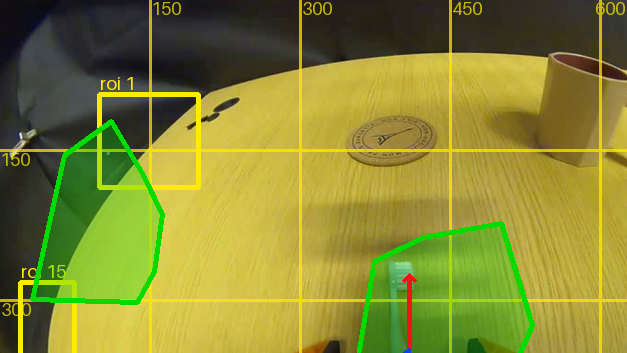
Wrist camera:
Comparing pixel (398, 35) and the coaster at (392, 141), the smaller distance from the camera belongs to the coaster at (392, 141).
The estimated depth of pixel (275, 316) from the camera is 171 mm.
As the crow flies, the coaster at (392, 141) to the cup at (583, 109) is 184 mm.
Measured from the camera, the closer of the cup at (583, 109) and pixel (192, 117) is the cup at (583, 109).
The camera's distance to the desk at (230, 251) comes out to 232 mm.
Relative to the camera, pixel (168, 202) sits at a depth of 334 mm.
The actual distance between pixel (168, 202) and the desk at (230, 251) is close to 156 mm.
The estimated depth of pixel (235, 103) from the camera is 544 mm.
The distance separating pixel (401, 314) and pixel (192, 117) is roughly 576 mm.
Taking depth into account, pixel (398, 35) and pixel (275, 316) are 538 mm apart.
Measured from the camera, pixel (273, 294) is 185 mm away.
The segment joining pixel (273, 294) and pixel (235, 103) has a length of 455 mm.
